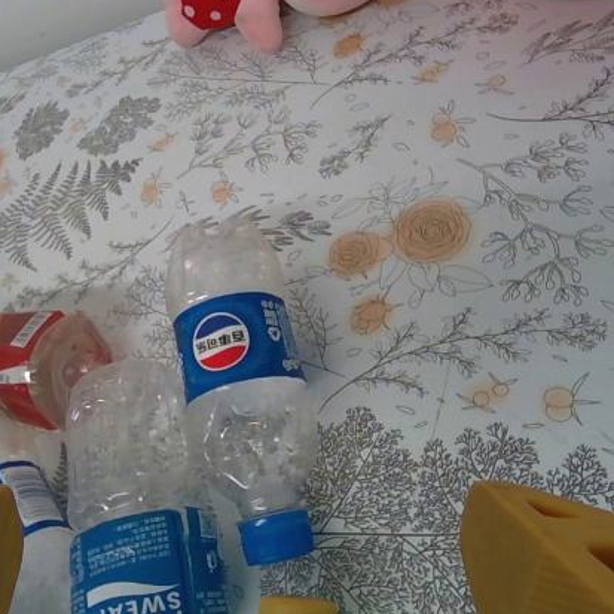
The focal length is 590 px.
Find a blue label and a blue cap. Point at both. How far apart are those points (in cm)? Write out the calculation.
Blue label: pixel (234, 338), depth ≈ 25.7 cm
Blue cap: pixel (274, 537), depth ≈ 23.7 cm
Offset in the image plane ≈ 8.1 cm
Depth offset = 25.7 - 23.7 = 2.0 cm
Distance = sqrt(offset in the image plane^2 + depth offset^2) = sqrt(8.1^2 + 2.0^2) = 8.3 cm
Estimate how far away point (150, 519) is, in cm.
23.4
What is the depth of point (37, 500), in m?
0.281
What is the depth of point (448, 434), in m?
0.257
